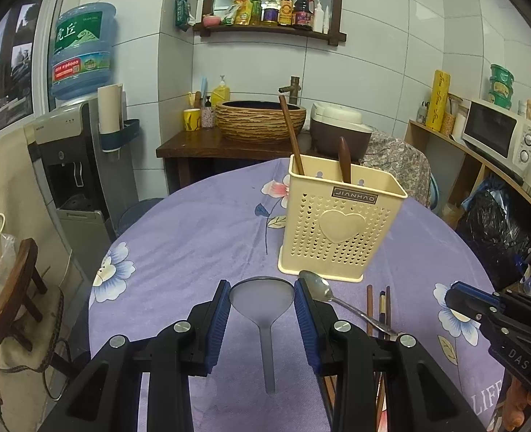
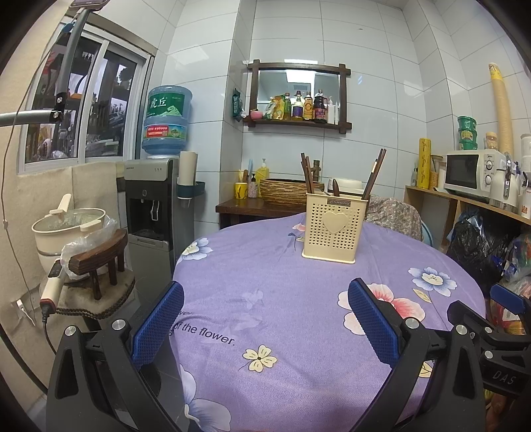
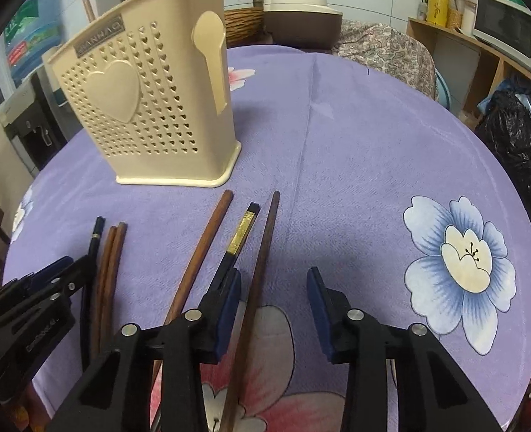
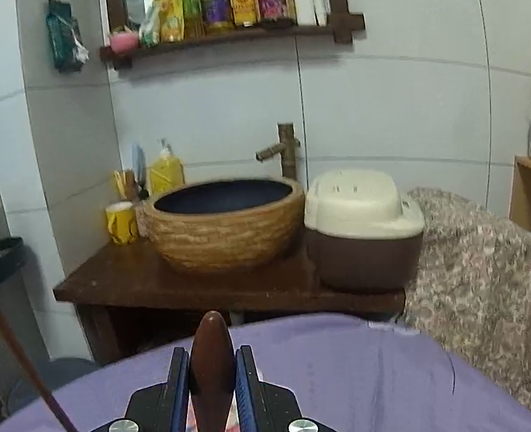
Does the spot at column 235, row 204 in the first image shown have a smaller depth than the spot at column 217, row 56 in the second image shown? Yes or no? yes
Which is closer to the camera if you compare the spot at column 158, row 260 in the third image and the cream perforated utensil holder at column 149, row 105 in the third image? cream perforated utensil holder at column 149, row 105 in the third image
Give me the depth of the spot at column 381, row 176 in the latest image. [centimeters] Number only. 76.2
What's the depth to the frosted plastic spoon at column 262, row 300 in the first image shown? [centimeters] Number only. 11.4
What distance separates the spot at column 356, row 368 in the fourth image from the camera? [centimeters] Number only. 46.4
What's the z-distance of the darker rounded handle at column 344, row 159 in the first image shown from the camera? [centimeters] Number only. 26.2
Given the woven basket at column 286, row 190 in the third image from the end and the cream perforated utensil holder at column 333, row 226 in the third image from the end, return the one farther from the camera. woven basket
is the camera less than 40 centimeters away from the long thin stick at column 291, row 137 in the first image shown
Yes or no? yes
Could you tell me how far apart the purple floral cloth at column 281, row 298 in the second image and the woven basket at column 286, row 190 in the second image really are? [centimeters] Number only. 77.1
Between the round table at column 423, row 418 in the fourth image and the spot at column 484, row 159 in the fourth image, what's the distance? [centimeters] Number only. 90.9
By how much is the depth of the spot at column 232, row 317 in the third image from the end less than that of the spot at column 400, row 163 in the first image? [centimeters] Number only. 47.9
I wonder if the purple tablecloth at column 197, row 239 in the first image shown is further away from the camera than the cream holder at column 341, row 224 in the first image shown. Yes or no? yes
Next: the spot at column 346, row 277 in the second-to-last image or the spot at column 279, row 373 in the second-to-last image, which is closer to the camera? spot at column 279, row 373 in the second-to-last image
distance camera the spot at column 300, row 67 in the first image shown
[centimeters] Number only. 96.5
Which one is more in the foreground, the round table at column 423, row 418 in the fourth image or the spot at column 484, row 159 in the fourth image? round table at column 423, row 418 in the fourth image
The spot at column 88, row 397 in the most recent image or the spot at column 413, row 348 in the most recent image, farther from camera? spot at column 413, row 348 in the most recent image
